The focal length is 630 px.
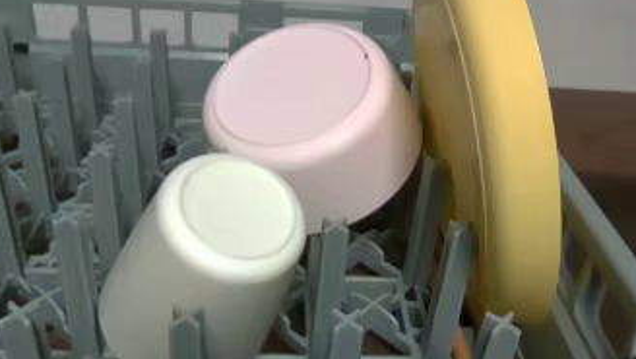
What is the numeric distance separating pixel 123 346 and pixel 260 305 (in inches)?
2.67

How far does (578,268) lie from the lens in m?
0.271

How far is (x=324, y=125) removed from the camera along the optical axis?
30.5cm

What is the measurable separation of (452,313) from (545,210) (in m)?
0.083

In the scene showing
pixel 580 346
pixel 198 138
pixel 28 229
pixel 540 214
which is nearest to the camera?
pixel 540 214

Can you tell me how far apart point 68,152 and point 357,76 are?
20.3cm

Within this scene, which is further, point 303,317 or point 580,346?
point 303,317

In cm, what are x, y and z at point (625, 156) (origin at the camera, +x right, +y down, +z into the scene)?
(25.5, -1.9, 52.2)

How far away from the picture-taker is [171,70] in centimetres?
48.2

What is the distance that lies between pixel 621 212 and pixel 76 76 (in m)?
0.395

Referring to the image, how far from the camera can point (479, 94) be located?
228 millimetres

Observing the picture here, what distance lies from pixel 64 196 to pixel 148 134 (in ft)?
0.217

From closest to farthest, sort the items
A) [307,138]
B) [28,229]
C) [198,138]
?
[307,138]
[28,229]
[198,138]

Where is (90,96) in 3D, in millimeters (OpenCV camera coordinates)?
(-158, -58, 434)

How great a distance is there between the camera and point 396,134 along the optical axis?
0.320 m

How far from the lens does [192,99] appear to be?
0.497 metres

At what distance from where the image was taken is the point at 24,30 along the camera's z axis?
1.506 feet

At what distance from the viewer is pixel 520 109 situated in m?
0.221

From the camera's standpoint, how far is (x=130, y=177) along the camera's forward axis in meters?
0.354

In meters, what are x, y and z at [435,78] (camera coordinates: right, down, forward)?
(0.056, -0.048, 0.300)

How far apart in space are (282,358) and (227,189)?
0.314ft

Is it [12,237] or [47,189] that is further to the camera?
[47,189]

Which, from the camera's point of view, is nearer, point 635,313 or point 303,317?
point 635,313
